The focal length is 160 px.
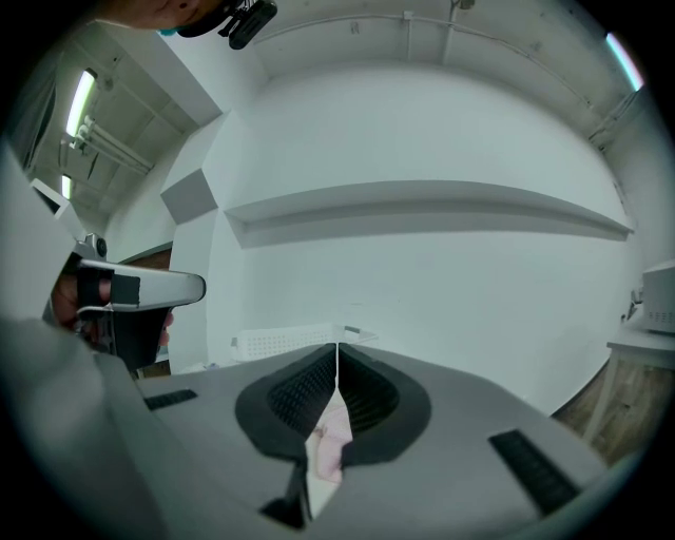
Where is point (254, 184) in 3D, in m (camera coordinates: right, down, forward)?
(-0.369, -0.379, 0.623)

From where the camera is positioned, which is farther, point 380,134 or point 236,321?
point 236,321

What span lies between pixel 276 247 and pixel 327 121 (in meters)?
0.68

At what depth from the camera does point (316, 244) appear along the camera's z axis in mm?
702

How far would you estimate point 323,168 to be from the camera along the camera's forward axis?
57.4cm

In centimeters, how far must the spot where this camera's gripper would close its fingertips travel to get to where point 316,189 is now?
58.2

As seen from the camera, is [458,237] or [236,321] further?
[236,321]

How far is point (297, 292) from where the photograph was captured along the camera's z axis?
68.1 cm

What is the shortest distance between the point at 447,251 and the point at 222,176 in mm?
1093

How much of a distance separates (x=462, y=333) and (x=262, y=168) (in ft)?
3.75

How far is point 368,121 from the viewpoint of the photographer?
0.58 m

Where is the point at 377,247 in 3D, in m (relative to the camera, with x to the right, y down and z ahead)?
(0.169, -0.088, 0.656)

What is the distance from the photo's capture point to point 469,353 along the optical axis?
508mm

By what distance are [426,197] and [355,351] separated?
2.448ft

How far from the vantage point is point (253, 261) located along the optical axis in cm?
74.7

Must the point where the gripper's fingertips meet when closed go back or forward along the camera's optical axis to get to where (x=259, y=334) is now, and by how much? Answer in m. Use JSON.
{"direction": "forward", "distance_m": 0.339}

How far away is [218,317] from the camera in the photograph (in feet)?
1.91

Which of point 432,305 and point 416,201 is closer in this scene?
point 432,305

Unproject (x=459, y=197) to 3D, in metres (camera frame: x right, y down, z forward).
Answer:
(0.560, -0.323, 0.590)

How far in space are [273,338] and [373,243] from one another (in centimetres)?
52.4

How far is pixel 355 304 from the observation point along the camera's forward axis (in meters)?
0.63

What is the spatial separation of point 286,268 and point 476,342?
899 millimetres

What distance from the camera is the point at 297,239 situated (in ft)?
2.37

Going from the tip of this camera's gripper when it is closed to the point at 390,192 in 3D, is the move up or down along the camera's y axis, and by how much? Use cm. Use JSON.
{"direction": "up", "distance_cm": 36.2}

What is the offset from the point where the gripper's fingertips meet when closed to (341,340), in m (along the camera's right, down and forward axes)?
(0.022, 0.200, 0.427)
